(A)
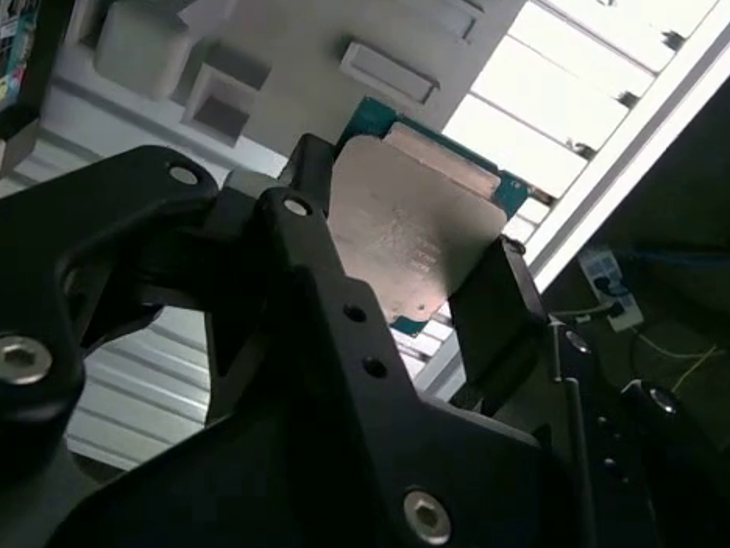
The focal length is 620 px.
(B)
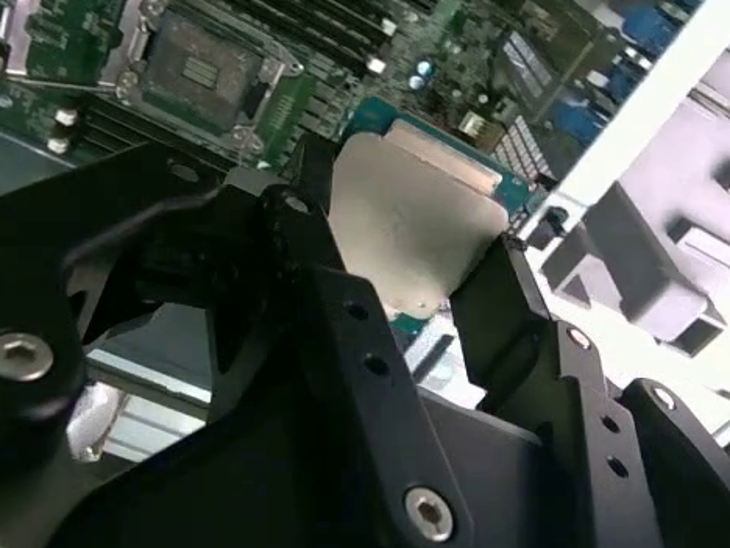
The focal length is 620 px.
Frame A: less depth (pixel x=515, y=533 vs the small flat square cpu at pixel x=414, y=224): pixel x=515, y=533
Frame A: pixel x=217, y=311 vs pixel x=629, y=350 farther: pixel x=629, y=350
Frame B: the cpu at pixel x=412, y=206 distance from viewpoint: 14.0 centimetres
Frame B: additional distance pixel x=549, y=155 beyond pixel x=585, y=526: 20.4 centimetres
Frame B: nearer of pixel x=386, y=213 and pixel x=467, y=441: pixel x=467, y=441
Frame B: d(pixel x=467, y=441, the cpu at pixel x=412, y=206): 6.7 centimetres
